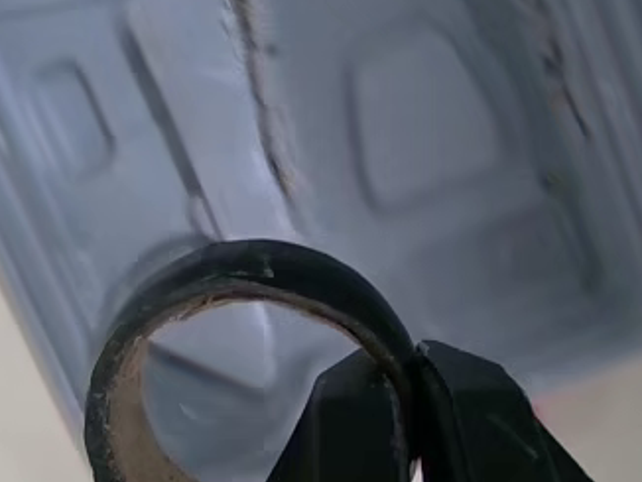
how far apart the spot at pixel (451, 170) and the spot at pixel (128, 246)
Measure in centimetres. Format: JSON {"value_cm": 6.7}
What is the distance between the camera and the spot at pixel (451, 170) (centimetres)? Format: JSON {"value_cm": 15.0}
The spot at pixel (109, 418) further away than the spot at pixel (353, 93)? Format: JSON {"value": false}
